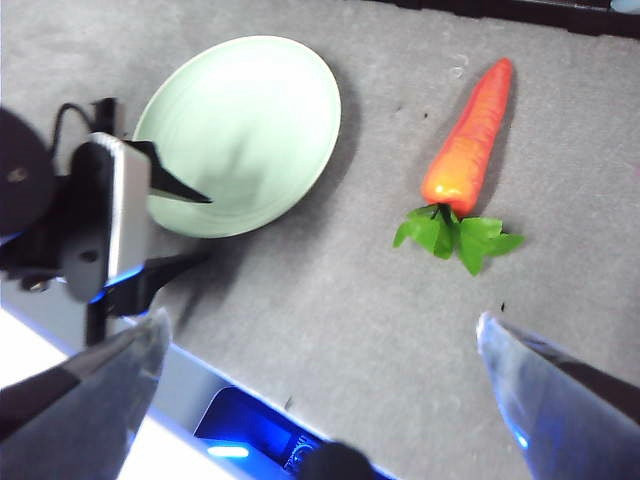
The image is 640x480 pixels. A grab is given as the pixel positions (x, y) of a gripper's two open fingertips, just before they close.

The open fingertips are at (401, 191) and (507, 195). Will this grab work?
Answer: Yes

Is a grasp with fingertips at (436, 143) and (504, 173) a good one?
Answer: Yes

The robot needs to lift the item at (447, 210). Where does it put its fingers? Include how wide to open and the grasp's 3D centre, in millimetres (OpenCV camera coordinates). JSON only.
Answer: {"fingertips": [[432, 146], [505, 169]], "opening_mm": 56, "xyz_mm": [105, -61, 339]}

